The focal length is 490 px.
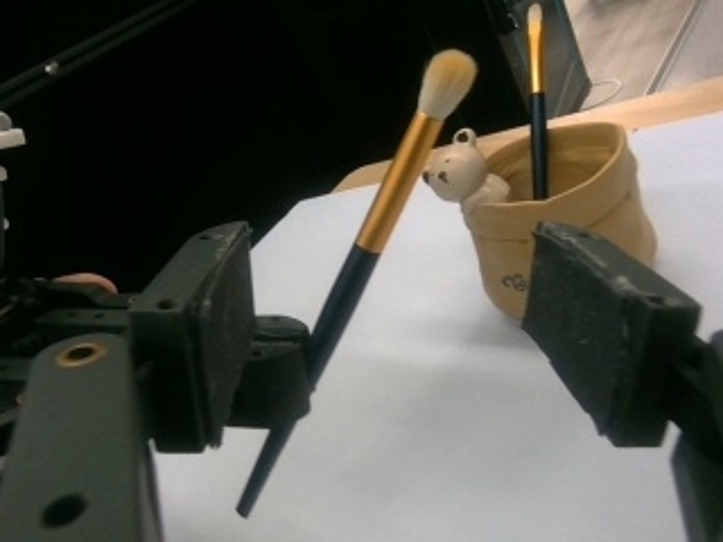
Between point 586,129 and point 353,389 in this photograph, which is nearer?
point 586,129

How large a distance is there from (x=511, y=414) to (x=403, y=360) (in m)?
0.081

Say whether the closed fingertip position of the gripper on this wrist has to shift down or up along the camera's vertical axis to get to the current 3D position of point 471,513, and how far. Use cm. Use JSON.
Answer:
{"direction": "down", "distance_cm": 9.1}

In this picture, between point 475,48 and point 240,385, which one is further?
point 475,48

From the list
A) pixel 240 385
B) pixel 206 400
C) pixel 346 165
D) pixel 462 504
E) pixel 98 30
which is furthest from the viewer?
pixel 346 165

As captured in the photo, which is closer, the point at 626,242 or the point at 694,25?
the point at 626,242

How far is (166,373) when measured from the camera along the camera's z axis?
0.232 feet

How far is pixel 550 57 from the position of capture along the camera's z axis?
1.744 metres

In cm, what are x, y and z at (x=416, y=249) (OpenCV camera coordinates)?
(4.3, -1.7, 38.5)

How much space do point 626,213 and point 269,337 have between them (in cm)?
16.3

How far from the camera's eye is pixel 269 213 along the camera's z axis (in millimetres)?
1377

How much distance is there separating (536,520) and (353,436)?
0.108 m

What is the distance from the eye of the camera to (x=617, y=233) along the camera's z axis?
20.9 centimetres

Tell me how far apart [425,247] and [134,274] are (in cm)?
94.2

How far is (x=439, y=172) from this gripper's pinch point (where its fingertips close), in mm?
124

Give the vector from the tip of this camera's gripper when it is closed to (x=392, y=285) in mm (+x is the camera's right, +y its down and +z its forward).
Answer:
(15, 4, 251)

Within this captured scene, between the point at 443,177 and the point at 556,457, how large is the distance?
0.126 metres

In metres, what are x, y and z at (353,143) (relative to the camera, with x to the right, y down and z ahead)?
(-0.025, -0.403, 1.552)

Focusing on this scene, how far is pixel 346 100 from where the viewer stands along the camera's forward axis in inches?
58.20

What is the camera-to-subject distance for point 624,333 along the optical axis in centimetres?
7.4

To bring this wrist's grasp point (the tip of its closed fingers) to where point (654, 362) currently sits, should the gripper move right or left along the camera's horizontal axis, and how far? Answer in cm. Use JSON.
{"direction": "right", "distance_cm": 3.6}

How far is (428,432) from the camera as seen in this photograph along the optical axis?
0.240 meters

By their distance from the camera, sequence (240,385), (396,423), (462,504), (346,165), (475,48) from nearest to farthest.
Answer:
(240,385), (462,504), (396,423), (475,48), (346,165)

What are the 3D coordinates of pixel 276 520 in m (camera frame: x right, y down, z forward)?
(-0.043, 0.126, 0.246)

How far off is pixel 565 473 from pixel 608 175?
11.8 centimetres

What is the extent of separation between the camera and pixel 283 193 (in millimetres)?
1407

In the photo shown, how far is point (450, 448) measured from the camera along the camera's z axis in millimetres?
226
